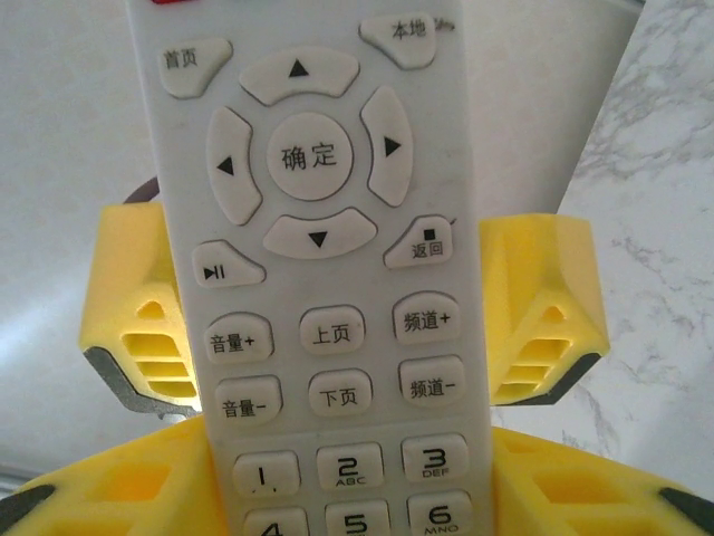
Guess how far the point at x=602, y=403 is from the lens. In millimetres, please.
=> 460 mm
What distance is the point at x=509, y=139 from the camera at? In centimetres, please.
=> 66.6 cm
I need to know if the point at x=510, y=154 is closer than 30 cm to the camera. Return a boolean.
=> False
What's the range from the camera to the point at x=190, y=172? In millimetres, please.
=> 69 mm
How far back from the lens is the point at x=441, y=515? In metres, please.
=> 0.074 m
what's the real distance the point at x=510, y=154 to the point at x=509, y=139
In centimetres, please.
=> 2.3 cm
